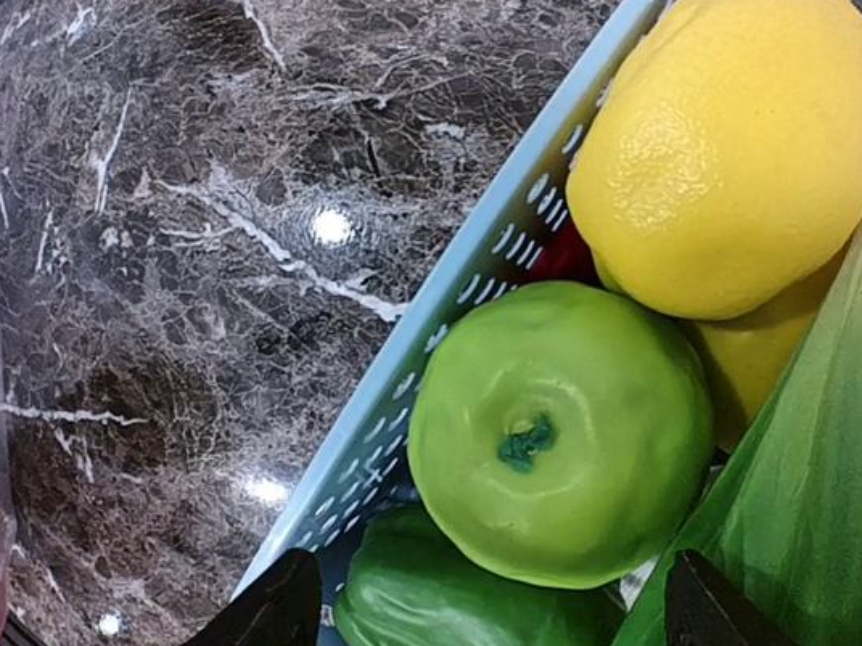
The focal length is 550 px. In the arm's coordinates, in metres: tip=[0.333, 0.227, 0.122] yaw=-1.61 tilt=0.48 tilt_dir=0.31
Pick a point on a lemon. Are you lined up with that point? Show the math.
Lemon: at (726, 174)
Where the gripper would land: (506, 549)
Gap right in the image ≈ 0.040 m
Gap up in the image ≈ 0.074 m
Image right, in the arm's axes = (cos(yaw), sin(yaw)) = (cos(-1.61), sin(-1.61)) = (-0.039, -0.999)
Image up, in the arm's axes = (-sin(yaw), cos(yaw)) = (0.999, -0.039)
Move = gap right × image right + gap up × image up = 0.040 × (-0.039, -0.999) + 0.074 × (0.999, -0.039) = (0.072, -0.043) m
New position = tip + move = (0.333, 0.227) + (0.072, -0.043) = (0.405, 0.184) m
Length of the move = √(0.072² + (-0.043)²) = 0.084 m
Lined up (within 0.02 m)? 0.084 ≥ 0.02, so no
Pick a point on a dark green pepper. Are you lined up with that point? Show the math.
Dark green pepper: at (430, 619)
Where the gripper would land: (506, 549)
Gap right in the image ≈ -0.024 m
Gap up in the image ≈ -0.033 m
Image right, in the arm's axes = (cos(yaw), sin(yaw)) = (cos(-1.61), sin(-1.61)) = (-0.039, -0.999)
Image up, in the arm's axes = (-sin(yaw), cos(yaw)) = (0.999, -0.039)
Move = gap right × image right + gap up × image up = -0.024 × (-0.039, -0.999) + (-0.033) × (0.999, -0.039) = (-0.032, 0.025) m
New position = tip + move = (0.333, 0.227) + (-0.032, 0.025) = (0.301, 0.252) m
Length of the move = √((-0.032)² + 0.025²) = 0.041 m
Lined up (within 0.02 m)? 0.041 ≥ 0.02, so no
